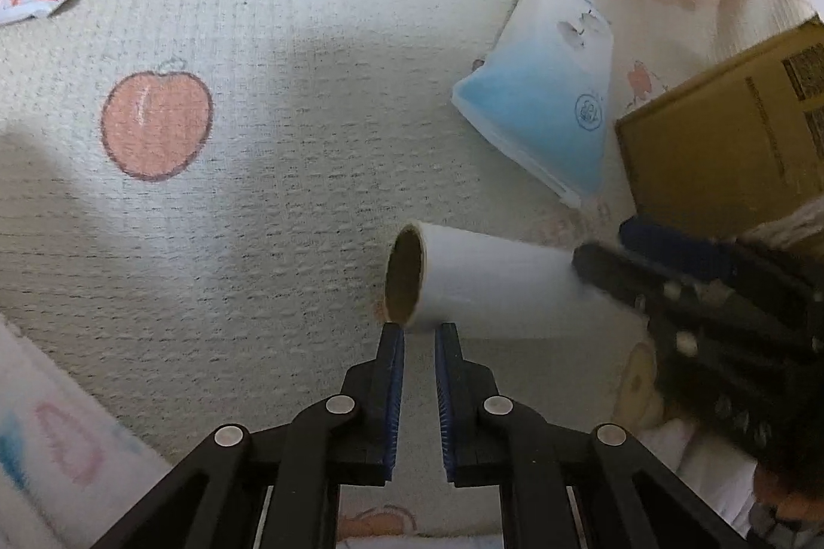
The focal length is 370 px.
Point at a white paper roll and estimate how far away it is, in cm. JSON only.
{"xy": [500, 289], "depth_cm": 13.5}
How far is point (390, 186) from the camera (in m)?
0.17
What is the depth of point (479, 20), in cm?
21.3
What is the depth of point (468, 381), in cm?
9.0
